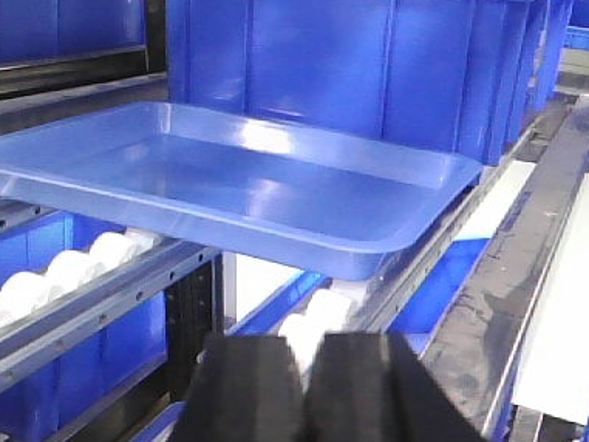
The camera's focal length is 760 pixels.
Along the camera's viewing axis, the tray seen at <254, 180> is 24.5 inches out.
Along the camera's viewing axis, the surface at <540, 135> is 30.5 inches out.
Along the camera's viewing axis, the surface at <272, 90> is 27.3 inches out.
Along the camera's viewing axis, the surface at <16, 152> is 22.5 inches out.
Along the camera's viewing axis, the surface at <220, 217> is 17.8 inches out.
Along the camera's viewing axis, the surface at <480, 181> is 25.7 inches out.
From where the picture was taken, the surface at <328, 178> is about 24.9 inches away.
